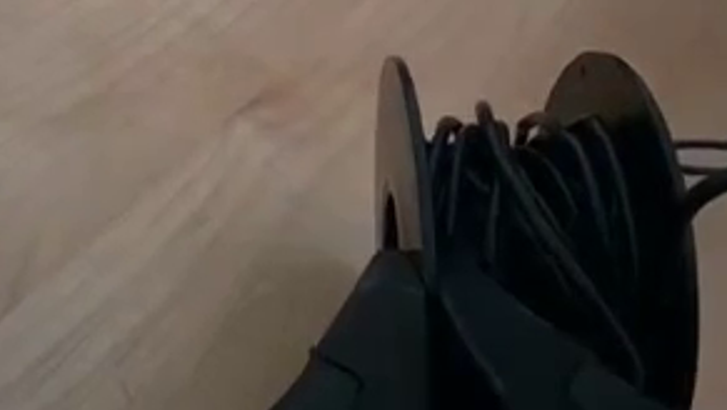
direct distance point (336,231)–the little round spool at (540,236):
5cm.
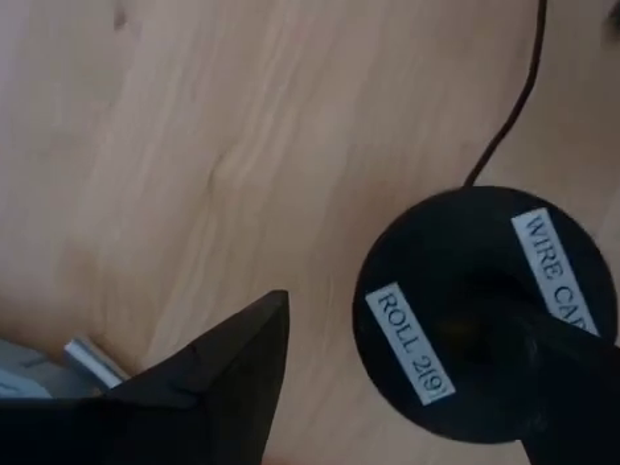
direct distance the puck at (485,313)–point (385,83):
8cm.
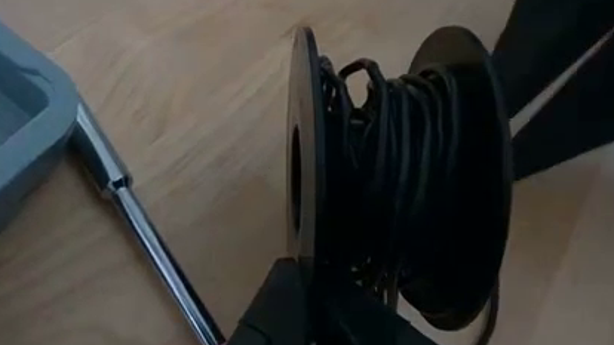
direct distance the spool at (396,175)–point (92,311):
8cm.
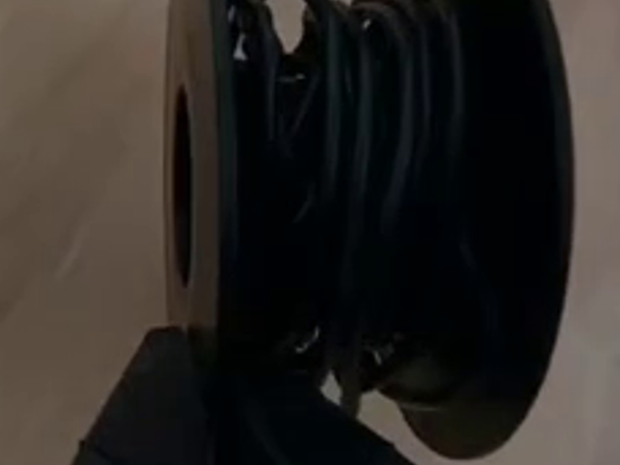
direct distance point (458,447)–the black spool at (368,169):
4cm.
